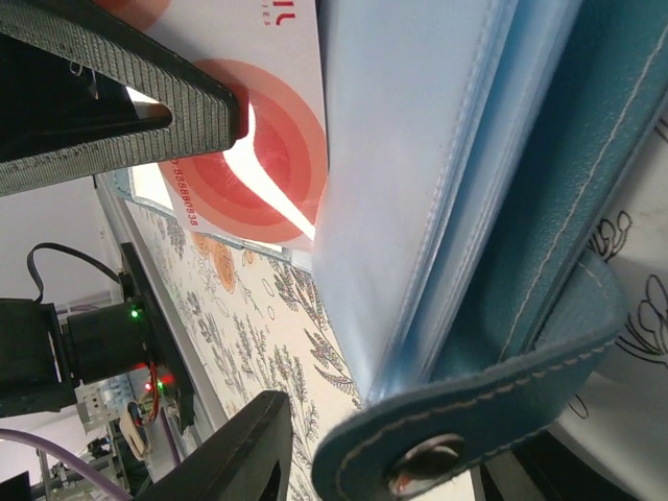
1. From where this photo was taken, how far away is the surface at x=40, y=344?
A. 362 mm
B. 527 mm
A.
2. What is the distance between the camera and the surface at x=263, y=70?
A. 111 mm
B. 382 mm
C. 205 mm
A.
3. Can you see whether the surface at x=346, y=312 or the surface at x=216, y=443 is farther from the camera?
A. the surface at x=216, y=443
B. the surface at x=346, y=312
B.
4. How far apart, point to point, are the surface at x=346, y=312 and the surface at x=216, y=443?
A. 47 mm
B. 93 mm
A.
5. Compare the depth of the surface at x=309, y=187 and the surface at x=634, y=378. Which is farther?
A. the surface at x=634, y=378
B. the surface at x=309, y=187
B.
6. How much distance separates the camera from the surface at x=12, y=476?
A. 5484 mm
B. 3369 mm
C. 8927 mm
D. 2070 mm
B.
